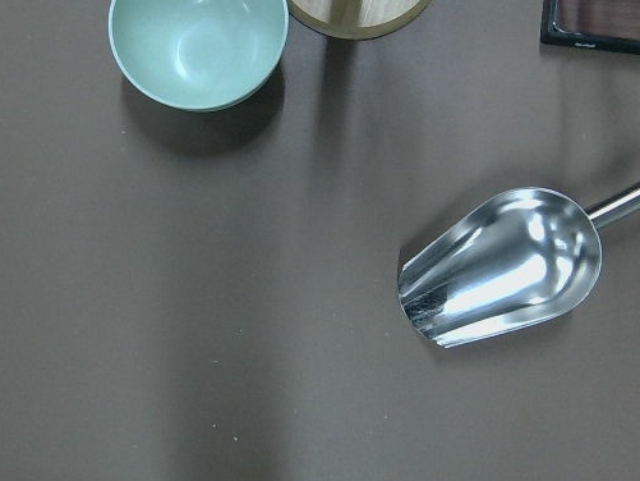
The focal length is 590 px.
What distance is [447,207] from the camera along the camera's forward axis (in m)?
0.47

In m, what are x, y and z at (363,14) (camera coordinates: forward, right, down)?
(0.478, 0.035, -0.184)

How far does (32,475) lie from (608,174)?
0.51 m

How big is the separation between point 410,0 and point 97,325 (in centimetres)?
36.4

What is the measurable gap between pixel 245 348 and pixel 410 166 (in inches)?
7.70

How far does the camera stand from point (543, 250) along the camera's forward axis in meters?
0.45

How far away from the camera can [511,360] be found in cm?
46.5

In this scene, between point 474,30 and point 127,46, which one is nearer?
point 127,46

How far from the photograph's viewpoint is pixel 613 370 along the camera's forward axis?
46.4cm

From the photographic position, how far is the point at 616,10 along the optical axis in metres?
0.48

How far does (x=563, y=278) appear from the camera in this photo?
44.0 cm

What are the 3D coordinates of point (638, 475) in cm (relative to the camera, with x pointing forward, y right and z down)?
(45.7, 24.1, 17.7)

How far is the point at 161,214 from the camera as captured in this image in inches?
18.70

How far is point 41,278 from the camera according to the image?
471 mm

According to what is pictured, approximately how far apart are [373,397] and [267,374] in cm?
8.4

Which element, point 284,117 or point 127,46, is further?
point 284,117

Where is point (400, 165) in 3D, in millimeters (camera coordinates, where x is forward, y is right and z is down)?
(478, 65, -60)

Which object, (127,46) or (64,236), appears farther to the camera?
(64,236)

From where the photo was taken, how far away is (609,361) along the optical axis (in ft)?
1.52

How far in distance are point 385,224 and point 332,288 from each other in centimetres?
6.6

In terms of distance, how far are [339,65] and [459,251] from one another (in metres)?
0.18
